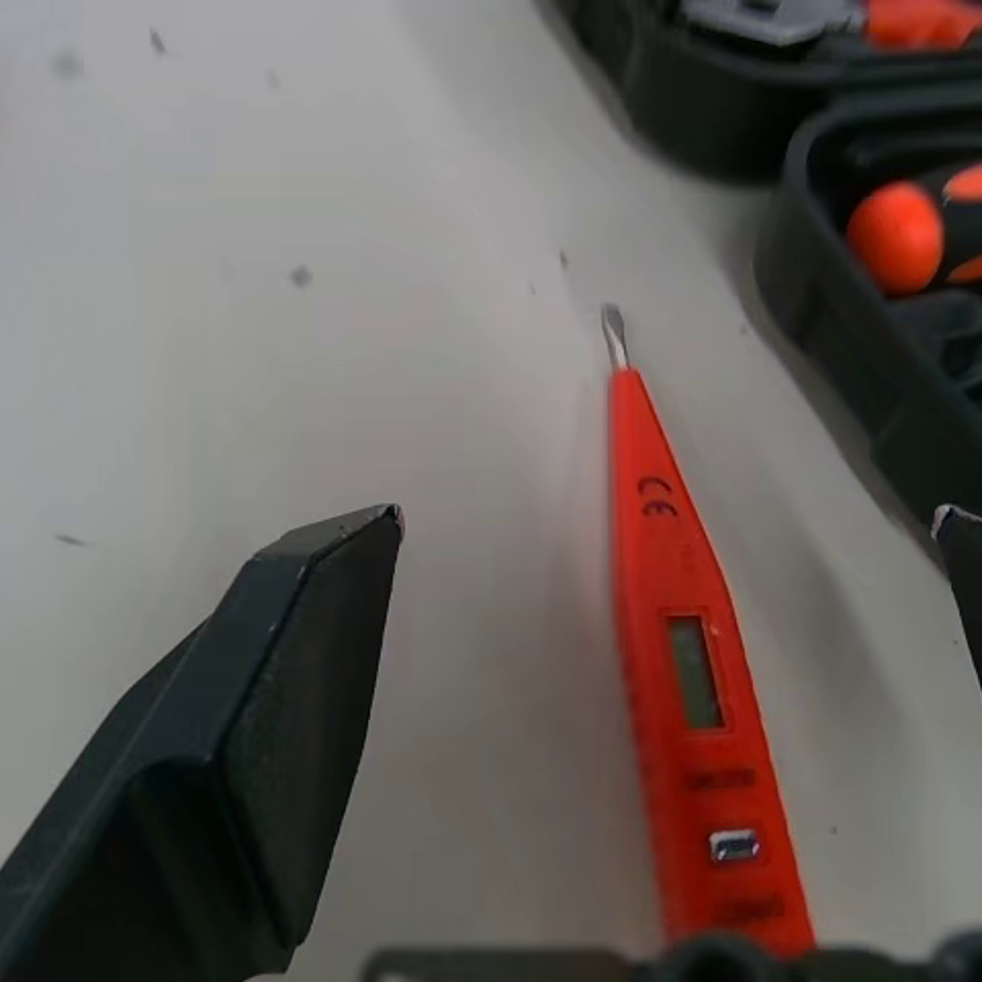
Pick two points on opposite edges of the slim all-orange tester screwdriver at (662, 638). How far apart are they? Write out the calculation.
Real size: about 1.8 cm
Edge pixels: (622, 648), (735, 621)
Size in pixels = sqrt((735 - 622)^2 + (648 - 621)^2) = 116 px
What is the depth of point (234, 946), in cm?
6.6
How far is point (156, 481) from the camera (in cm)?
12.2
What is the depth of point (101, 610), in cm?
10.9
